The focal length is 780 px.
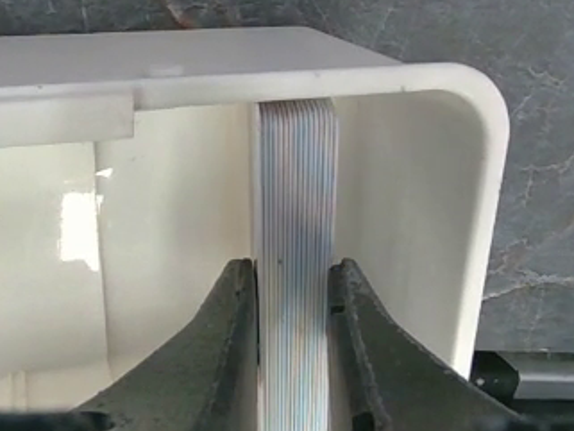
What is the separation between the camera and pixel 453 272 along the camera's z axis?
0.16 m

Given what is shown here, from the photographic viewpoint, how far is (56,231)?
183mm

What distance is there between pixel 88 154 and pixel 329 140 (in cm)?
7.0

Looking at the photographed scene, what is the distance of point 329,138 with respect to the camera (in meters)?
0.13

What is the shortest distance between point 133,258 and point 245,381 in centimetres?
9.9

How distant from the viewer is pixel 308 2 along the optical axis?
0.599 feet

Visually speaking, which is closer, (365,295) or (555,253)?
(365,295)

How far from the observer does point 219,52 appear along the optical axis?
139 millimetres

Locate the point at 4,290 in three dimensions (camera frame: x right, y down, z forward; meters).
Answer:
(-0.067, 0.018, 0.185)

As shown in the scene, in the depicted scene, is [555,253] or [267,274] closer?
[267,274]

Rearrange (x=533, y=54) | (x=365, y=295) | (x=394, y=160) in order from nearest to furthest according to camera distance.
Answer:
(x=365, y=295)
(x=394, y=160)
(x=533, y=54)

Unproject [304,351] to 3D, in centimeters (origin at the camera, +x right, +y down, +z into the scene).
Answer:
(0.3, 2.5, 14.6)

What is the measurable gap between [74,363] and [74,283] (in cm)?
2.4

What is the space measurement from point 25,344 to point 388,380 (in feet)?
0.42

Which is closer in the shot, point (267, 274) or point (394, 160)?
point (267, 274)

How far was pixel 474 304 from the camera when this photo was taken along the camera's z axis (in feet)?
0.52

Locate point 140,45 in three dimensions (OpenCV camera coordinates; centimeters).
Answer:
(-2.9, -3.3, 15.1)

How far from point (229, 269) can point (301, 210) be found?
0.02 metres

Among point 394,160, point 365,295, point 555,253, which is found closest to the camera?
point 365,295

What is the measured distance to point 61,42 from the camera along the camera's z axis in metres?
0.15

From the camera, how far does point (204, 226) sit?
0.20 metres

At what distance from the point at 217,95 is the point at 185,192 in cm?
7.6

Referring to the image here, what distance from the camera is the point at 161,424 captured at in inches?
2.97
